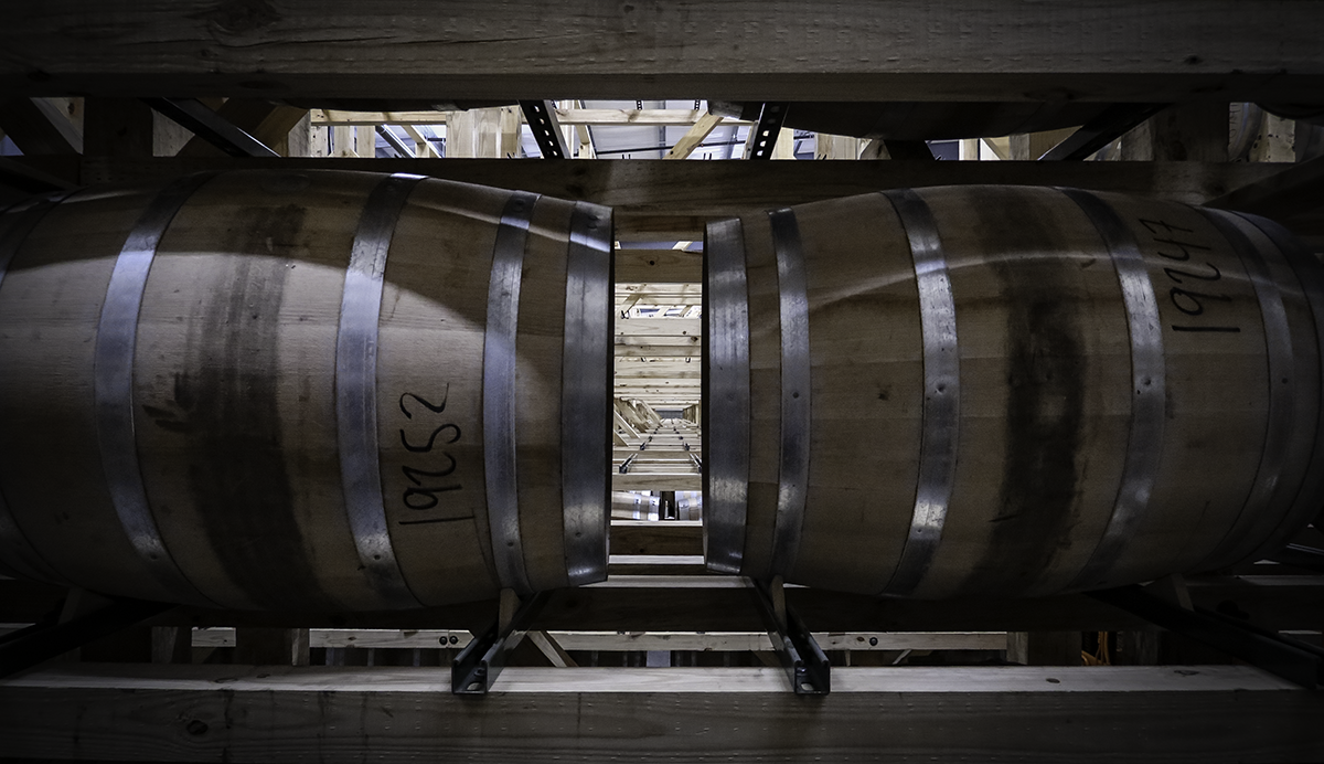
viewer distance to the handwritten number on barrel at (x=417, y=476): 133.3cm.
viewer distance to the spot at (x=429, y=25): 123.1cm.
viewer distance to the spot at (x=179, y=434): 131.6cm.
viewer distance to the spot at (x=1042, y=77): 124.2cm.
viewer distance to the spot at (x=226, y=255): 136.5cm.
